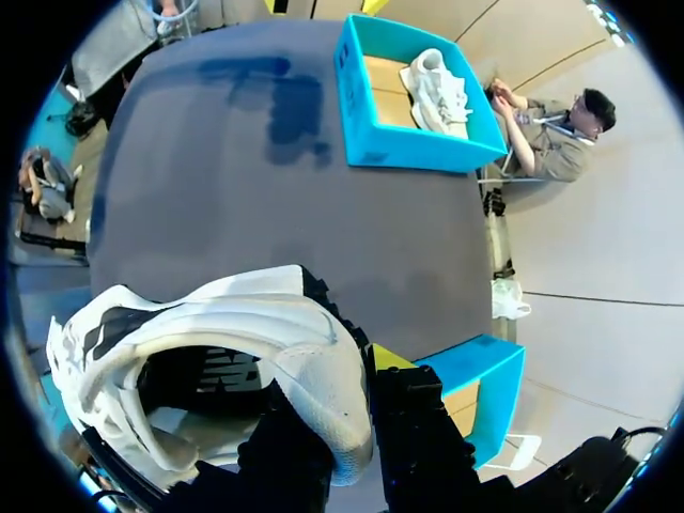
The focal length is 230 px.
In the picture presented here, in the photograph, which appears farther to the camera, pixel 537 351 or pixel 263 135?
pixel 537 351

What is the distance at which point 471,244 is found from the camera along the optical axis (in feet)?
1.569

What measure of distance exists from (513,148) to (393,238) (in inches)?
36.86

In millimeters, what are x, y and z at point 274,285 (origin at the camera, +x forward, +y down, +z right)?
(122, 13, -47)

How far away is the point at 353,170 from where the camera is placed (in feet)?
1.317

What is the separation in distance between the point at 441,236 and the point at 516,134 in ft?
2.792

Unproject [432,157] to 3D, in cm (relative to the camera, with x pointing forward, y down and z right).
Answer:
(37.8, -20.0, 14.3)

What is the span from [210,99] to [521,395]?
2.649 meters

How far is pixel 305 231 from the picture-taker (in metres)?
0.377

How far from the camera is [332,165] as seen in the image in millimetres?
391

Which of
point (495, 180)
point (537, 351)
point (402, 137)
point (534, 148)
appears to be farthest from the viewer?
point (537, 351)

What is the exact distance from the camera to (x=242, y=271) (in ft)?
1.133

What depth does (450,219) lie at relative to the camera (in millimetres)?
461

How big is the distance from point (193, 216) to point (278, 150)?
19.7 centimetres

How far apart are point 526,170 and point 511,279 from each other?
0.928 meters

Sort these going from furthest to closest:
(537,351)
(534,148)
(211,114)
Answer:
1. (537,351)
2. (534,148)
3. (211,114)

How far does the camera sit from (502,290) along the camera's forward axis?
1.381 metres

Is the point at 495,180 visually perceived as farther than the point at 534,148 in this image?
Yes

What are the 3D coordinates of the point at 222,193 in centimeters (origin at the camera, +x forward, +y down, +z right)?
(33.5, -12.2, -23.8)

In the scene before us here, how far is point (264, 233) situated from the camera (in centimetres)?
35.7

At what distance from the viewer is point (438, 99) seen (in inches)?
14.50

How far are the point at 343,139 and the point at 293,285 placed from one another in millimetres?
373
